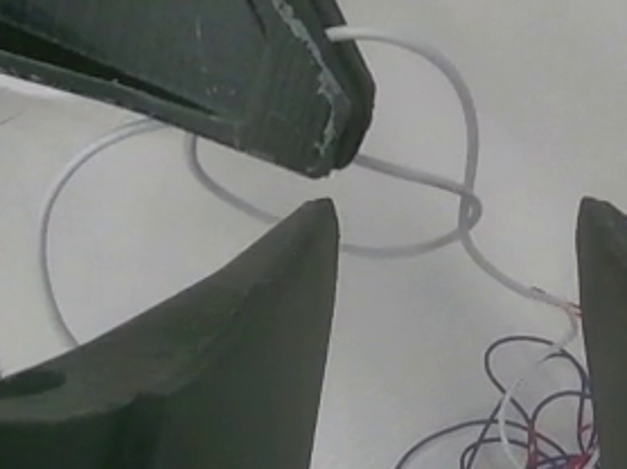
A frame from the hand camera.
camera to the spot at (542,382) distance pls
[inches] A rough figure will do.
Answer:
16
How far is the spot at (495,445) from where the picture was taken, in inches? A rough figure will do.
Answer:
15
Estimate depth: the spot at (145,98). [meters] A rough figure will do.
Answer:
0.12
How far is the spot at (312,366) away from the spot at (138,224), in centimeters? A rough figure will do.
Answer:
37
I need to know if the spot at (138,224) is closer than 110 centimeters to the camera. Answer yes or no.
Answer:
yes
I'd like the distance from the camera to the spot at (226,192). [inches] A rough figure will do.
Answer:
19
